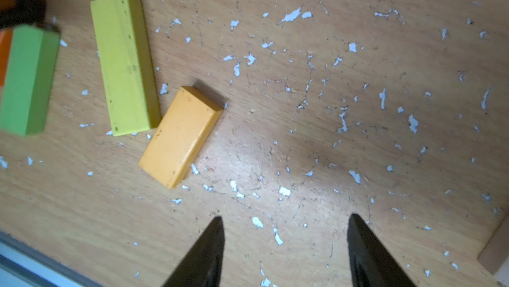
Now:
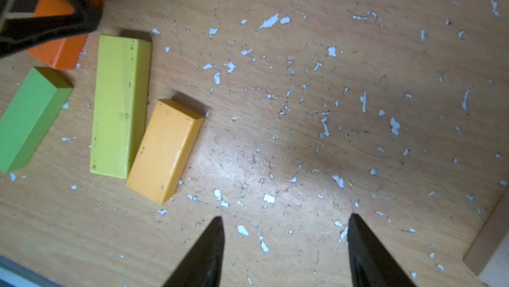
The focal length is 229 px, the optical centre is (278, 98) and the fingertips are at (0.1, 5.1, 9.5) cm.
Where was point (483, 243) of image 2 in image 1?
[499, 243]
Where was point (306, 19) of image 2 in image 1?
[328, 15]
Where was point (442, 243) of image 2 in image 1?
[456, 241]
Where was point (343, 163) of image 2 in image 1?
[360, 159]
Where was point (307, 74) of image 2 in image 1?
[327, 69]
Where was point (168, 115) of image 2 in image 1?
[188, 103]
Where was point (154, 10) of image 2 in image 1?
[176, 0]
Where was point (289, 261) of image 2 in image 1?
[303, 254]
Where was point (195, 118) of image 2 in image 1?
[215, 110]
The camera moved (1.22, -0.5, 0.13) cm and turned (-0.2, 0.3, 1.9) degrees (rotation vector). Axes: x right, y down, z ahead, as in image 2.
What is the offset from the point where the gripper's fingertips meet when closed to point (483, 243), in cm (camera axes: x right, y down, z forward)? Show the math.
In image 1: (499, 243)
Lens distortion: small
Without the rotation = (499, 243) rotated by (0.2, -0.3, -1.9) degrees = (501, 234)
Disparity in x = 501 - 483 = 18 px
Pixels from centre = 501 - 278 = 223 px
Depth = (focal length · move right - pixels from centre · move ahead) / disparity = (229 · 1.22 - 223 · 0.13) / 18 = (279.38 - 28.99) / 18 = 250.39 / 18 = 13.9 cm
Right of the camera ≈ 12.5 cm
Down from the camera ≈ 8.3 cm
From the fingertips = (right, down, depth) - fingertips = (12.5, 8.3, 13.9) - (0.1, 5.1, 9.5) = (12.4, 3.2, 4.4) cm
Between the fingers? no
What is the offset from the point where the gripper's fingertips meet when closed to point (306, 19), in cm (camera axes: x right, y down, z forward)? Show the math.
In image 1: (328, 15)
Lens distortion: small
Without the rotation = (328, 15) rotated by (0.2, -0.3, -1.9) degrees = (324, 13)
Disparity in x = 324 - 306 = 18 px
Pixels from centre = 324 - 278 = 46 px
Depth = (focal length · move right - pixels from centre · move ahead) / disparity = (229 · 1.22 - 46 · 0.13) / 18 = (279.38 - 5.98) / 18 = 273.4 / 18 = 15.2 cm
Right of the camera ≈ 1.9 cm
Down from the camera ≈ -4.8 cm
From the fingertips = (right, down, depth) - fingertips = (1.9, -4.8, 15.2) - (0.1, 5.1, 9.5) = (1.8, -9.9, 5.7) cm
Between the fingers? no
